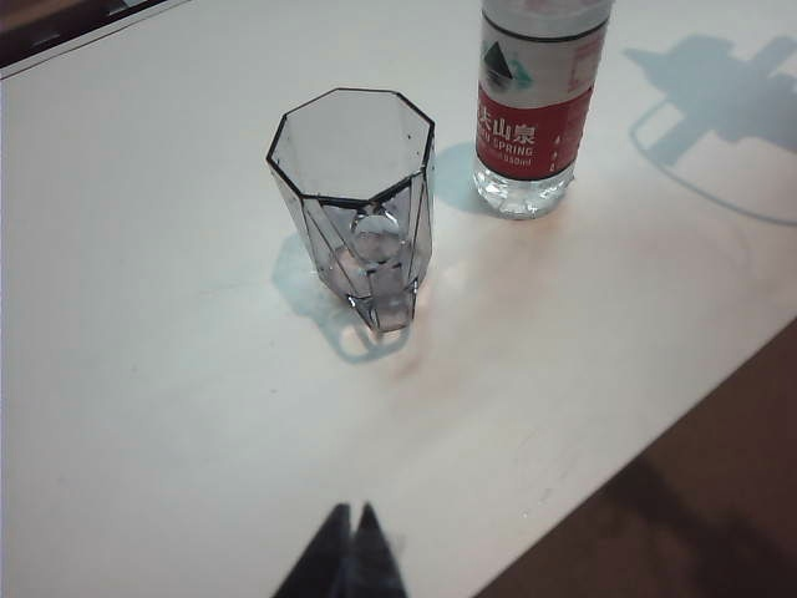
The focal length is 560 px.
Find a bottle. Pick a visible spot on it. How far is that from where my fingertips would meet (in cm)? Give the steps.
Where the fingertips would meet: pixel (353, 527), depth ≈ 9.5 cm
Bottle: pixel (541, 44), depth ≈ 26.5 cm
Forward = object depth - fingertip depth = 26.5 - 9.5 = 17.0 cm
Right of the fingertips ≈ 7.1 cm
Down from the fingertips ≈ -15.7 cm
Distance = √(forward² + right² + down²) = √(17.0² + 7.1² + (-15.7)²) = 24.2 cm
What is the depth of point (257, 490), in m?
0.28
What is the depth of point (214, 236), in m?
0.38
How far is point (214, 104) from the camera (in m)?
0.45
